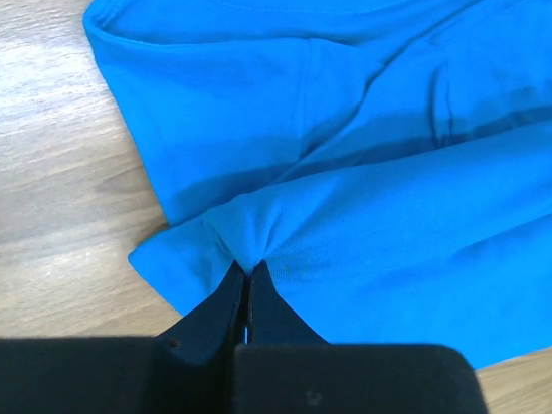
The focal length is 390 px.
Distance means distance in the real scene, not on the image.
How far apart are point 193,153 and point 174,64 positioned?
0.123ft

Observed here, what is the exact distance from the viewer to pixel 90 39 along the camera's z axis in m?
0.15

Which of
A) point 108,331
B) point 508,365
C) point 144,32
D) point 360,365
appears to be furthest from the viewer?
point 508,365

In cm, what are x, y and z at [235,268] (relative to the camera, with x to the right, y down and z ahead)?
(-1.3, 2.1, 13.0)

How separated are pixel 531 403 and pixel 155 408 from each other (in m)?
0.41

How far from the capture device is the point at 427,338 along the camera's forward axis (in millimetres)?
236

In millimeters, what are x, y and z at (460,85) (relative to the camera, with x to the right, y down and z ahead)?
(92, -61, 201)

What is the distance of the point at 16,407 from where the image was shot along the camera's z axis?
0.094 feet

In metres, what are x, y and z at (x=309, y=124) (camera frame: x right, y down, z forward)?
(0.015, -0.039, 0.186)

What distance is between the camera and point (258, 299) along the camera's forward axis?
99 mm

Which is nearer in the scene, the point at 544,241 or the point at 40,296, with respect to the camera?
the point at 40,296

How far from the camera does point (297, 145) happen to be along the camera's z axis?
18.7 centimetres

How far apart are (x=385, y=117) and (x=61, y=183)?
0.15 meters

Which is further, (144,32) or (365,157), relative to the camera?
(365,157)

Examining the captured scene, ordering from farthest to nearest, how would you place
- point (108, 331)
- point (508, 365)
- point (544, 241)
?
point (508, 365)
point (544, 241)
point (108, 331)

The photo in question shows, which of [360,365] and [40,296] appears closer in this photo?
[360,365]

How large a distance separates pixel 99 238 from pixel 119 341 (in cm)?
16.3

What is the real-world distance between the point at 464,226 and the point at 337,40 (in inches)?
4.06

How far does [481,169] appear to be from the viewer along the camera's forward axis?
180mm

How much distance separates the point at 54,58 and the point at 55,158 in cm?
3.9

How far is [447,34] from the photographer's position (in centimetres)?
19.1

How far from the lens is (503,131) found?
0.21 meters

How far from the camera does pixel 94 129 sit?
163mm
